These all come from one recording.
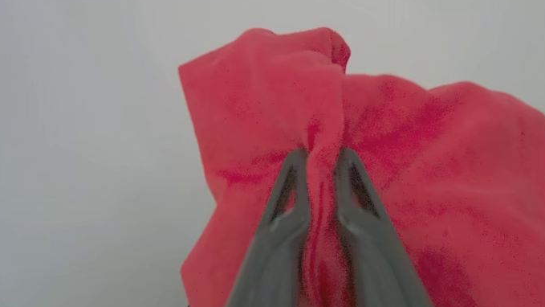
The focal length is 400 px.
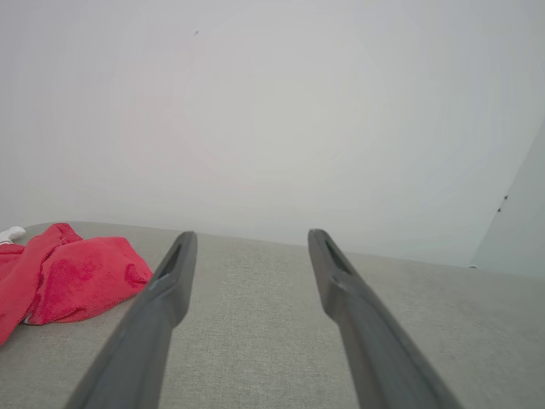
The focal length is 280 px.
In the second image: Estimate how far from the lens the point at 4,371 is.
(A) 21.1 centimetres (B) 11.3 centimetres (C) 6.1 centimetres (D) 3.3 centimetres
A
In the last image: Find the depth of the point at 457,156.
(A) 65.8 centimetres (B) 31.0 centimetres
A
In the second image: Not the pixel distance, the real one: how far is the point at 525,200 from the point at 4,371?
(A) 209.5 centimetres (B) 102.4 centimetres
B
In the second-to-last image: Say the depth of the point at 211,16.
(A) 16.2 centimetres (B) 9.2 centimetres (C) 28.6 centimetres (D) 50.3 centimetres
D
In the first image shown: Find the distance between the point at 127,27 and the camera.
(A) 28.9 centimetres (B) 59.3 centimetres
B
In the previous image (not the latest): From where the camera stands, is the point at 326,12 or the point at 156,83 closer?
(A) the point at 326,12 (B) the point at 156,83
A
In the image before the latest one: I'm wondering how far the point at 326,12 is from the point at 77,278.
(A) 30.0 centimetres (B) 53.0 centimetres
B
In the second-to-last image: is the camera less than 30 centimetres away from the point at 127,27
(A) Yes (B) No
B
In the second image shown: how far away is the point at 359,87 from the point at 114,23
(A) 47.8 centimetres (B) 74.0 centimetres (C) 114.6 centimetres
A
